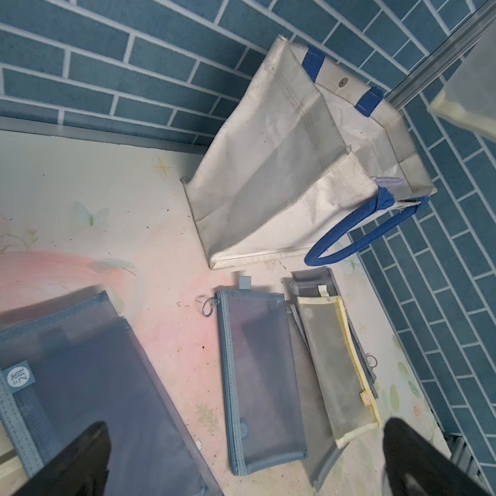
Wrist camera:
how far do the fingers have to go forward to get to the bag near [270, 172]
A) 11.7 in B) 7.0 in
A)
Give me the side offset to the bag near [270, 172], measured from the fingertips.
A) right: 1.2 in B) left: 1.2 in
A)
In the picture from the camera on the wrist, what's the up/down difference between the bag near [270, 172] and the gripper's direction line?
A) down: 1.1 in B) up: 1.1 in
B)
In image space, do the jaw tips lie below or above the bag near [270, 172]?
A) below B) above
A)
